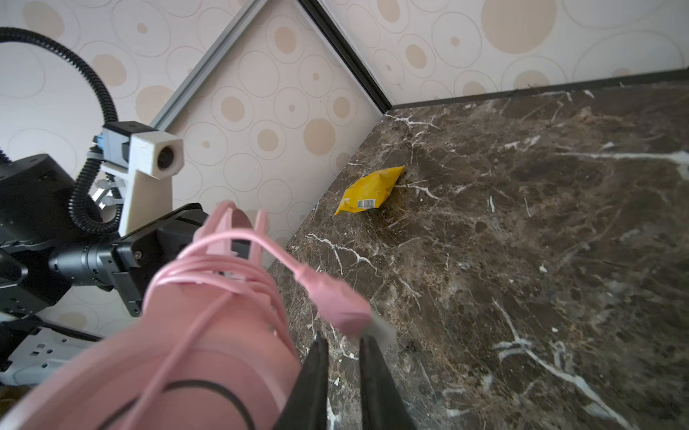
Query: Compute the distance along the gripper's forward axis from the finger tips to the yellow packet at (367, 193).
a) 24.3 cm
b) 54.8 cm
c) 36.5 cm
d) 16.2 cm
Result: c
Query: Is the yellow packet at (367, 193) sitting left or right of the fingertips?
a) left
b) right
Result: b
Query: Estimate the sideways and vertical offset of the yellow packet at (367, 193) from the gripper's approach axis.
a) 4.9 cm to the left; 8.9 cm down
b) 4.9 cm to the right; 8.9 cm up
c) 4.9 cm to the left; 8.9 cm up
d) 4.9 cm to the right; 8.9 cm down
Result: d
